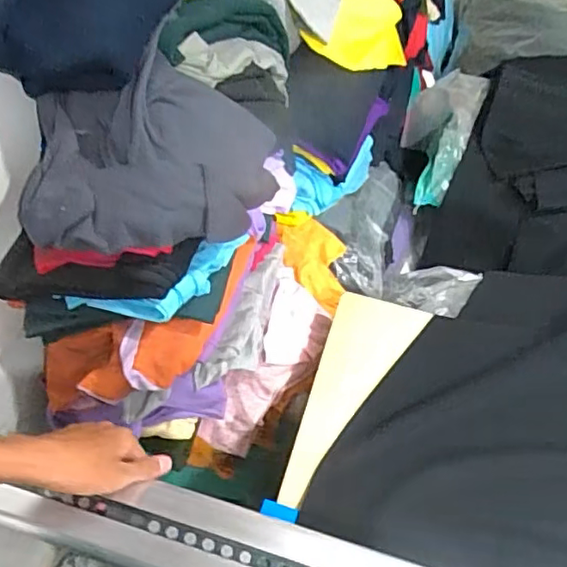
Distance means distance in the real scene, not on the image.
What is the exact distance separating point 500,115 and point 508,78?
0.108 metres

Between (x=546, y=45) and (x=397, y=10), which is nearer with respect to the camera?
(x=397, y=10)

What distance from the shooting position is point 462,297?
41.96 inches

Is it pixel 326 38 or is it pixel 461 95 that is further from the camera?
pixel 461 95

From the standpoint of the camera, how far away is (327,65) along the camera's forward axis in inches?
41.97

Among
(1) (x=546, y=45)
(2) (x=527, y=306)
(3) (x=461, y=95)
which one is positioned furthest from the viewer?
(1) (x=546, y=45)

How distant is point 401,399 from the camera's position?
2.735ft

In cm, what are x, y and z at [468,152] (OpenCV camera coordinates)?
(41.8, -29.6, 132.2)

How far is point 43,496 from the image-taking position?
0.617 metres

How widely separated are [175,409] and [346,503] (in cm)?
32.0

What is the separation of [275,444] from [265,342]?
20.2 cm

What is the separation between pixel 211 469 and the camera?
1052 mm

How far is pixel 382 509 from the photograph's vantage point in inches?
29.09

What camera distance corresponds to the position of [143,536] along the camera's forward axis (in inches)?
23.42

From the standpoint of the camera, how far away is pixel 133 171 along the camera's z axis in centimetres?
68.8

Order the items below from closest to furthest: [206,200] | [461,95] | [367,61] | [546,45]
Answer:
[206,200], [367,61], [461,95], [546,45]

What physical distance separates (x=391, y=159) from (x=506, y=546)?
1153mm

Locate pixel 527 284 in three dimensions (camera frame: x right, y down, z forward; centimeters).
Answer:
(45.0, 0.2, 107.8)

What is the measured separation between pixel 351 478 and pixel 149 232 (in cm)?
40.4

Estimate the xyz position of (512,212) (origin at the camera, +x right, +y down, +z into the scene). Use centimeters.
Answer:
(52.1, -16.1, 133.4)

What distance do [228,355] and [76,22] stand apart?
48.9 cm

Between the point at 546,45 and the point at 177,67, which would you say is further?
the point at 546,45

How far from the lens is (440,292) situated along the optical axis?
1098 mm
